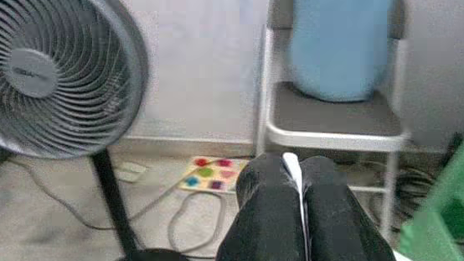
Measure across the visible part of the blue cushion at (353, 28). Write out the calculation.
Real span ≈ 25.9 cm
Opposite edges: (293, 27), (389, 30)
Span in the image = √((389 - 293)² + (30 - 27)²) = 96 px
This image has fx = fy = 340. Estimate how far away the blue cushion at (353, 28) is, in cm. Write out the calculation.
Distance from the camera = focal length · real span / span in the image = 340 · 25.9 / 96 = 91.7 cm
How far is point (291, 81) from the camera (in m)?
1.05
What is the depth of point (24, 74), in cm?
41.8
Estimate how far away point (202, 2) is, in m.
1.04
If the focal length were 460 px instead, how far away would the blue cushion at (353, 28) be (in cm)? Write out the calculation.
Distance from the camera = focal length · real span / span in the image = 460 · 25.9 / 96 = 124.1 cm
